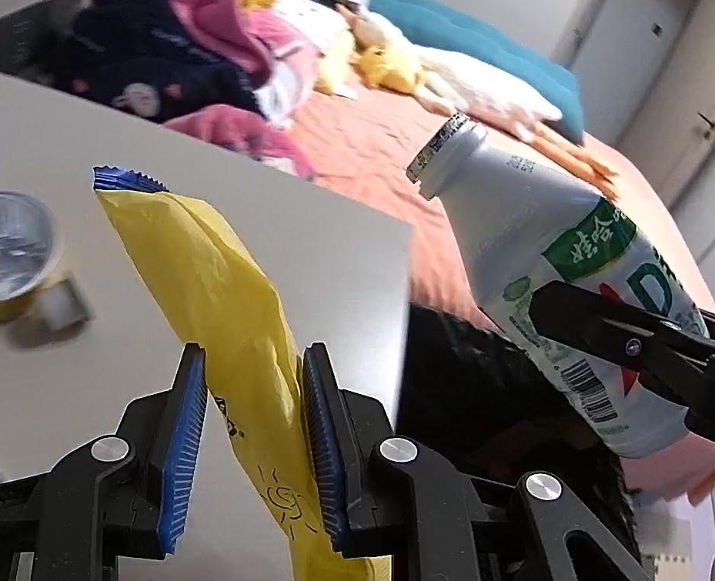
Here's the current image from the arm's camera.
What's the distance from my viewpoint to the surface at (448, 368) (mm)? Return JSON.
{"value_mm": 525}
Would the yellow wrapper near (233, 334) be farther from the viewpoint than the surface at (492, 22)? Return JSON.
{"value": false}
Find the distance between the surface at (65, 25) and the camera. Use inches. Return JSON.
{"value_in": 18.2}
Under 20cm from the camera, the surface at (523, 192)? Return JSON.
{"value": true}
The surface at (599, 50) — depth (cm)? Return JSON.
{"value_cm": 341.4}
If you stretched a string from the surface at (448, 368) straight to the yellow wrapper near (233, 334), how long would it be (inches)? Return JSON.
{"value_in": 17.4}
